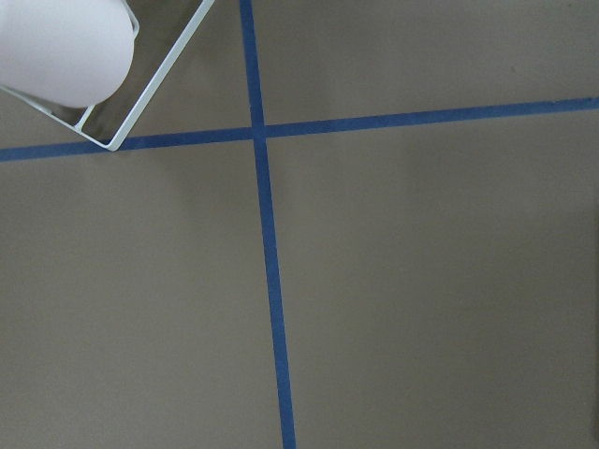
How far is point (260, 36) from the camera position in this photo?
33.9 centimetres

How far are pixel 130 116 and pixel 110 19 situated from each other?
0.10 m

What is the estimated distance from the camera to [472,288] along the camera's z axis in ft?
1.11

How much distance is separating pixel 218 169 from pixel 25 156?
0.484 feet

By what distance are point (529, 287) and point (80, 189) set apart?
356 mm

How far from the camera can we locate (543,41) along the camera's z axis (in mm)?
345

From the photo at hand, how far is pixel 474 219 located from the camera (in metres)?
0.34

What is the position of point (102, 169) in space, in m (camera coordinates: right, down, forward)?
(-0.151, -0.044, 0.334)

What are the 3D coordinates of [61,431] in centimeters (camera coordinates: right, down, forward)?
(-18.2, 15.6, 33.0)

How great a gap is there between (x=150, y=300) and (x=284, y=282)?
0.10 meters

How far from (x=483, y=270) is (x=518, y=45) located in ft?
0.59

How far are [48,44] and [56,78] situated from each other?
0.02 metres

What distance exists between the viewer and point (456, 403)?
33.9 cm

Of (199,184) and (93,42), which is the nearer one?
(93,42)

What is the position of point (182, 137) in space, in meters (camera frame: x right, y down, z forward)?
(-0.091, -0.069, 0.336)

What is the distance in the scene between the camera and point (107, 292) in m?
0.33

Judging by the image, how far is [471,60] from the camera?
13.51 inches

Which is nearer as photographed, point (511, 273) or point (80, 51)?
point (80, 51)

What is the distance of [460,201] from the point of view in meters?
0.34

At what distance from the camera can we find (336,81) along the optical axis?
1.115 feet

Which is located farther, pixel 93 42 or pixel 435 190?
pixel 435 190
